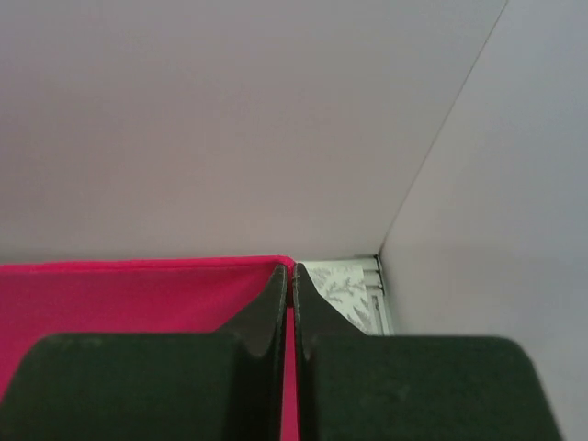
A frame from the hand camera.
From where the picture was taken, the spot at 163,189 is about 47.0cm away.
From the camera's viewpoint, the farther of the spot at 46,20 and the spot at 259,335 is the spot at 46,20.
From where the picture was taken, the spot at 158,155 is about 41.8cm away.
The picture puts the spot at 288,60 at a depth of 32.4cm.
From the look of it, the spot at 8,136 is 38.3cm from the camera.
The estimated distance from the spot at 390,64 to the spot at 163,189 is 31.1cm.
The spot at 259,335 lies at a distance from the spot at 158,155 of about 38.7cm.
From the look of it, the spot at 390,64 is 33.1cm from the camera.
